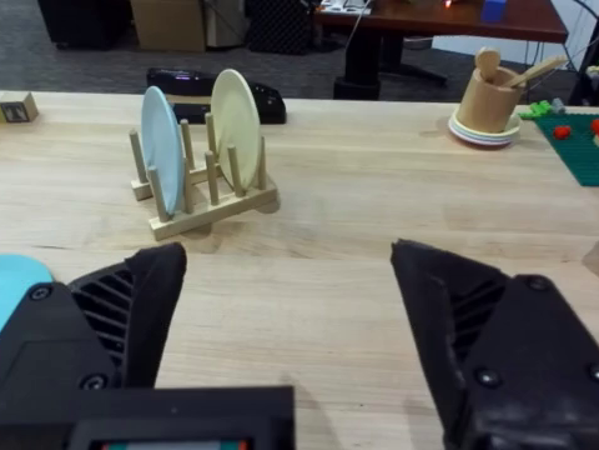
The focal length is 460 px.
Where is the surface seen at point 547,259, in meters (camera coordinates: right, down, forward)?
(0.217, 0.030, 0.408)

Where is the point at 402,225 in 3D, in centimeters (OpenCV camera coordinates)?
(9.8, 0.1, 43.8)

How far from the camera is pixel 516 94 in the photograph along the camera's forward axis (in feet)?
1.68

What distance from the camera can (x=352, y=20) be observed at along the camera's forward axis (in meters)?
1.29

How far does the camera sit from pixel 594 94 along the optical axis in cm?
233.4

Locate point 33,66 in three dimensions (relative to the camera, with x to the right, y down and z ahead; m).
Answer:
(-1.766, -1.048, 2.955)

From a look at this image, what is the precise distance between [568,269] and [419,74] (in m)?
2.63

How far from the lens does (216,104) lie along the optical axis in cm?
46.0

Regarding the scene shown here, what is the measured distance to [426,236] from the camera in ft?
1.40

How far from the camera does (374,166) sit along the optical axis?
1.689 feet

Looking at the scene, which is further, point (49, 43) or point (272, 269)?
point (49, 43)

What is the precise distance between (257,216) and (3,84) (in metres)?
3.06

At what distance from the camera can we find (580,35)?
2.66 metres

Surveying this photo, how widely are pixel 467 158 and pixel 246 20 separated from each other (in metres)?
3.02

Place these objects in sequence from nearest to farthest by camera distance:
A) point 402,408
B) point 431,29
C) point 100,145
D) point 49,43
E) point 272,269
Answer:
point 402,408, point 272,269, point 100,145, point 431,29, point 49,43

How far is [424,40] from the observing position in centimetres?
316.9

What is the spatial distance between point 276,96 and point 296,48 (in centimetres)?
276.4

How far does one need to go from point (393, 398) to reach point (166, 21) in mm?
3231

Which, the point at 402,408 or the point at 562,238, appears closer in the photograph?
the point at 402,408

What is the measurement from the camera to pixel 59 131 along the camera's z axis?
1.850ft

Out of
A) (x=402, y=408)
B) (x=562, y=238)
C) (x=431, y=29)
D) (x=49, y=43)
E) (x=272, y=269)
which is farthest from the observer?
(x=49, y=43)

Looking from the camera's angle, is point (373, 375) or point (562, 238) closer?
point (373, 375)

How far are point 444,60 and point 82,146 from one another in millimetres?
3014
